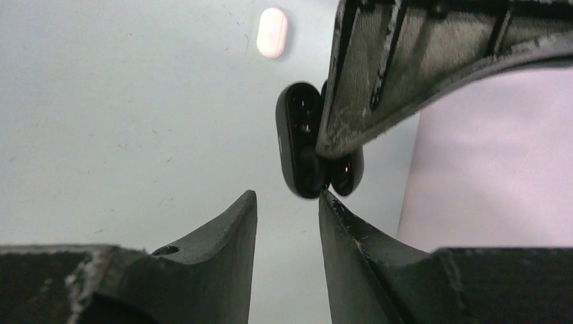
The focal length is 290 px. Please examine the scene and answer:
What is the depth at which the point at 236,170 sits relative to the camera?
402 millimetres

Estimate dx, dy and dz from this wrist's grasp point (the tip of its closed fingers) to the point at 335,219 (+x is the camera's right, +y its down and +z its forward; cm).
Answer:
(1.7, 0.3, -4.6)

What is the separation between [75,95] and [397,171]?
0.527 m

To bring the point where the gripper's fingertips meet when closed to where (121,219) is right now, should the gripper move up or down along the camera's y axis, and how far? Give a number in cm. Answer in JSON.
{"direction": "down", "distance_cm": 4.8}

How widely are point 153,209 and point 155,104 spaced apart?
0.126 meters

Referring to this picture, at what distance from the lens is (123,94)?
0.325 m

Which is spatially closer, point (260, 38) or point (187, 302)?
point (187, 302)

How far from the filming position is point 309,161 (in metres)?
0.158

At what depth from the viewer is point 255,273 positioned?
16.97 inches

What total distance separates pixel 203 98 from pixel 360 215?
0.343 metres

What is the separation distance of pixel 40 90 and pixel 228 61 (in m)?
0.204

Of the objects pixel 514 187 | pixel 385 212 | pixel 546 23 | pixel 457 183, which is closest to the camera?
pixel 546 23

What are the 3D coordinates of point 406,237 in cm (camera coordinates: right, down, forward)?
(23.4, 14.8, 57.7)

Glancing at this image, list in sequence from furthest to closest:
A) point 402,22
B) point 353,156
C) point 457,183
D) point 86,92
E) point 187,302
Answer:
point 457,183 > point 86,92 > point 353,156 > point 402,22 > point 187,302

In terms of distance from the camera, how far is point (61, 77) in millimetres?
294

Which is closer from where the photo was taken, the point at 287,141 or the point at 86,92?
the point at 287,141

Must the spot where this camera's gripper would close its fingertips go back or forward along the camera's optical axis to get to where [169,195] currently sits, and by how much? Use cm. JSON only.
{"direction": "forward", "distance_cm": 21.0}

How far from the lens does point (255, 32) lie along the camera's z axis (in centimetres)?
39.8

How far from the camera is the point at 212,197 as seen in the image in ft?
1.271

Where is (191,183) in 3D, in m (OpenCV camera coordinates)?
(-0.125, 0.026, 0.372)

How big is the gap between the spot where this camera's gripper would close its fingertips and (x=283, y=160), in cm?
2.5

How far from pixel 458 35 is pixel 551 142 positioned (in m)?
0.437

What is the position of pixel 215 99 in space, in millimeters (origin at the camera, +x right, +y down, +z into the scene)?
(-96, -83, 378)

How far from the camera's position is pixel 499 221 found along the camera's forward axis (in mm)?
453

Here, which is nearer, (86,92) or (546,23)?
(546,23)

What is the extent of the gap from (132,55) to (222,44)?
10.9cm

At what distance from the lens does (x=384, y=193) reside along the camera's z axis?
0.563 m
